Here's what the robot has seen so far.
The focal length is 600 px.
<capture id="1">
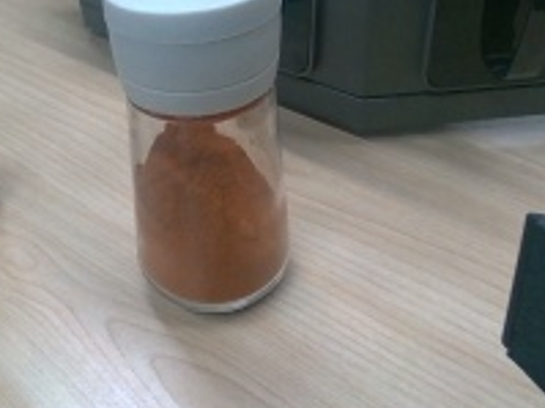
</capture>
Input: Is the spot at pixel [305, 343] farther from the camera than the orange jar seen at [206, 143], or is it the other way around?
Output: The spot at pixel [305, 343].
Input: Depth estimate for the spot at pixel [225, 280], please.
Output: Approx. 24.6 centimetres.
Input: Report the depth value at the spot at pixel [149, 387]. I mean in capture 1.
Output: Approx. 23.6 centimetres.
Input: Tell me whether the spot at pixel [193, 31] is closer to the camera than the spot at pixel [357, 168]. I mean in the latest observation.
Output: Yes.
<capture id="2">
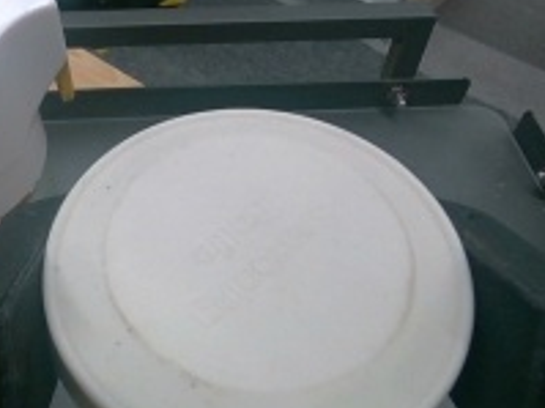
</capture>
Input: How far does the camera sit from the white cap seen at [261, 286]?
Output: Approx. 7.9 centimetres.
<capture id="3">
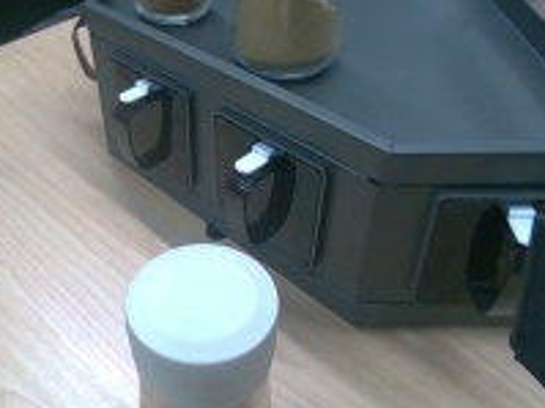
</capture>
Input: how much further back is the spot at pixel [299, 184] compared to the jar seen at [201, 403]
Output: Approx. 12.4 centimetres.
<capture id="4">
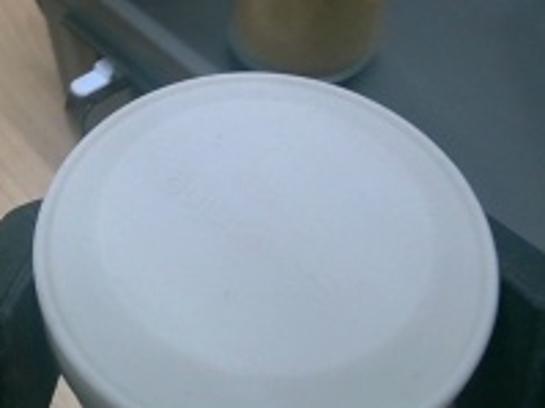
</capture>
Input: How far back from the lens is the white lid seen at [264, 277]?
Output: Approx. 7.5 centimetres.
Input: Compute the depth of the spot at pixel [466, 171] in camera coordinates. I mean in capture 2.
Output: Approx. 31.6 centimetres.
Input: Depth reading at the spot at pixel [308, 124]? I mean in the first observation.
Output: Approx. 37.5 centimetres.
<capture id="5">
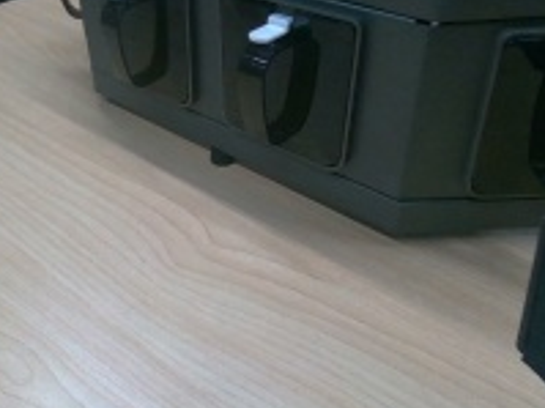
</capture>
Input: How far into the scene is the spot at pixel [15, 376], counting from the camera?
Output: Approx. 25.3 centimetres.
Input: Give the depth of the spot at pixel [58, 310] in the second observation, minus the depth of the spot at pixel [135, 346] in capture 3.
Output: -14.3 centimetres.
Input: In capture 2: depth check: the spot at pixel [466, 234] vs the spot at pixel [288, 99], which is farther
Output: The spot at pixel [288, 99].
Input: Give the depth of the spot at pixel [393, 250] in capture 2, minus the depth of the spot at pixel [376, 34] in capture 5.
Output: -18.7 centimetres.
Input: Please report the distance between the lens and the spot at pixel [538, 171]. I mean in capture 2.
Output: Approx. 32.0 centimetres.
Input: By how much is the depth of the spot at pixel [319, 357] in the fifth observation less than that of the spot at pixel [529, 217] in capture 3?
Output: 4.4 centimetres.
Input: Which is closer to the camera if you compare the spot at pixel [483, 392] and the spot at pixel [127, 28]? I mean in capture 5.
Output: The spot at pixel [483, 392].
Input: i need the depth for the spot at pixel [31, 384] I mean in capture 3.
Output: Approx. 34.6 centimetres.
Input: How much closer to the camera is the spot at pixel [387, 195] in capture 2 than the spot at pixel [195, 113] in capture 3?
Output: 29.6 centimetres.
